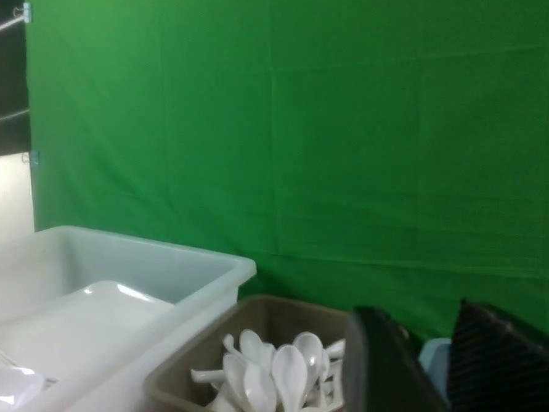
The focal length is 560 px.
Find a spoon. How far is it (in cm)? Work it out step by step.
Pixel: (290, 369)
Opposite edges: (273, 378), (307, 378)
Apparent size = 307 − 273 = 34 px
Actual size ≈ 3.9 cm
Distance from the camera = focal length × actual size ÷ apparent size = 560 × 3.9 ÷ 34 = 64.2 cm
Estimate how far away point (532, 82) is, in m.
0.62
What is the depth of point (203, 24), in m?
0.81
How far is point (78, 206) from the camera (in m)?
1.01
